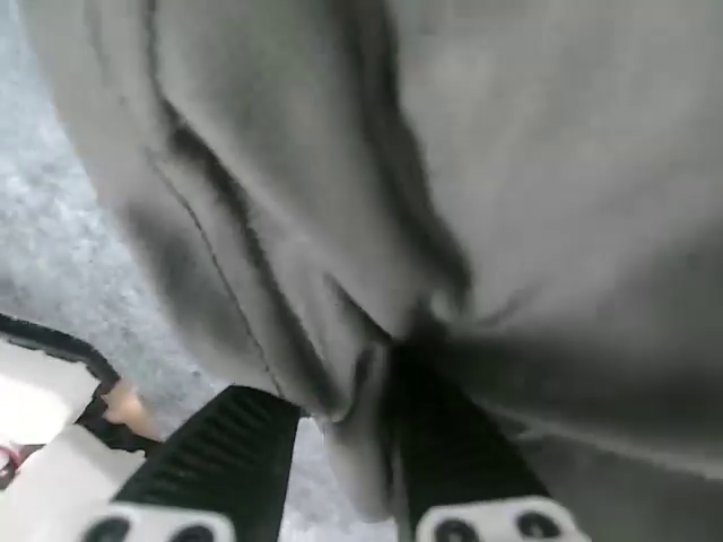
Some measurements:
Camera-to-olive shirt @ (508, 169) range?
approximately 8.8 cm
Depth estimate for pixel (538, 192), please.
approximately 8.8 cm
Please report the distance between the lens and pixel (416, 314).
approximately 10.8 cm
Could you estimate how far pixel (310, 137) is from the camera?
approximately 9.1 cm
What's the camera depth reading for pixel (350, 255)?
approximately 10.2 cm
